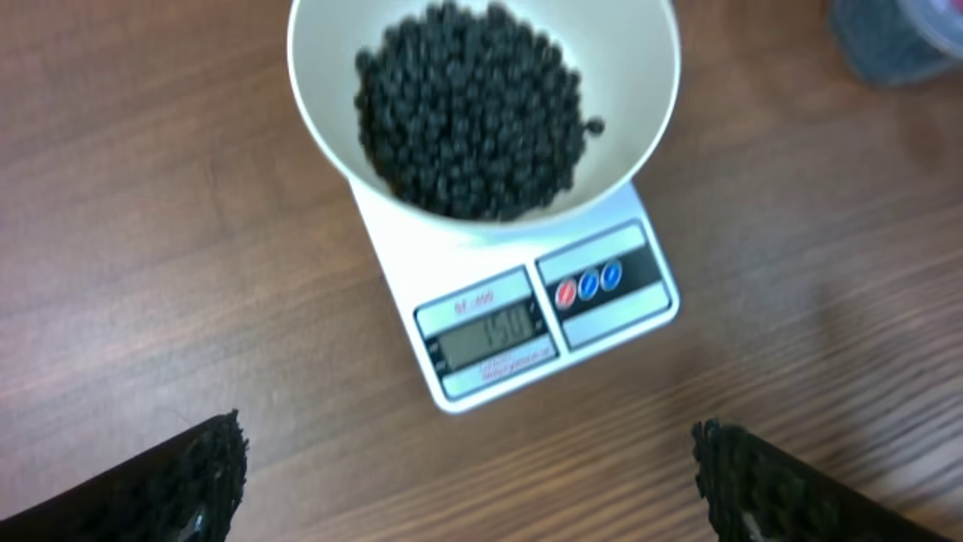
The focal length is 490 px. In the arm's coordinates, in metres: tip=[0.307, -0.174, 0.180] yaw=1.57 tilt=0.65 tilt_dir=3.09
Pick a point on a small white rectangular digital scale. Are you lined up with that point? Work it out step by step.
Small white rectangular digital scale: pixel (519, 301)
Where the gripper would land if lowered straight down: (467, 395)
Offset right in the image ≈ 0.028 m
Offset up in the image ≈ 0.051 m
Image right, in the arm's axes = (cos(yaw), sin(yaw)) = (cos(1.57), sin(1.57)) = (0.001, 1.000)
Image up, in the arm's axes = (-sin(yaw), cos(yaw)) = (-1.000, 0.001)
Move = offset right · image right + offset up · image up = 0.028 · (0.001, 1.000) + 0.051 · (-1.000, 0.001) = (-0.051, 0.028) m
Goal = tip + move = (0.307, -0.174) + (-0.051, 0.028) = (0.256, -0.146) m
Distance to move = √((-0.051)² + 0.028²) = 0.058 m
Lined up (within 0.02 m)? 0.058 ≥ 0.02, so no
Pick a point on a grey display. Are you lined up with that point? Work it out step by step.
Grey display: pixel (503, 330)
Where the gripper would land if lowered straight down: (467, 395)
Offset right in the image ≈ 0.019 m
Offset up in the image ≈ 0.035 m
Image right, in the arm's axes = (cos(yaw), sin(yaw)) = (cos(1.57), sin(1.57)) = (0.001, 1.000)
Image up, in the arm's axes = (-sin(yaw), cos(yaw)) = (-1.000, 0.001)
Move = offset right · image right + offset up · image up = 0.019 · (0.001, 1.000) + 0.035 · (-1.000, 0.001) = (-0.035, 0.019) m
Goal = tip + move = (0.307, -0.174) + (-0.035, 0.019) = (0.272, -0.155) m
Distance to move = √((-0.035)² + 0.019²) = 0.040 m
Lined up (within 0.02 m)? 0.040 ≥ 0.02, so no
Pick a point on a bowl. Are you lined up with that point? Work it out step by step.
Bowl: pixel (617, 35)
Where the gripper would land if lowered straight down: (467, 395)
Offset right in the image ≈ 0.072 m
Offset up in the image ≈ 0.180 m
Image right, in the arm's axes = (cos(yaw), sin(yaw)) = (cos(1.57), sin(1.57)) = (0.001, 1.000)
Image up, in the arm's axes = (-sin(yaw), cos(yaw)) = (-1.000, 0.001)
Move = offset right · image right + offset up · image up = 0.072 · (0.001, 1.000) + 0.180 · (-1.000, 0.001) = (-0.180, 0.072) m
Goal = tip + move = (0.307, -0.174) + (-0.180, 0.072) = (0.127, -0.102) m
Distance to move = √((-0.180)² + 0.072²) = 0.194 m
Lined up (within 0.02 m)? 0.194 ≥ 0.02, so no
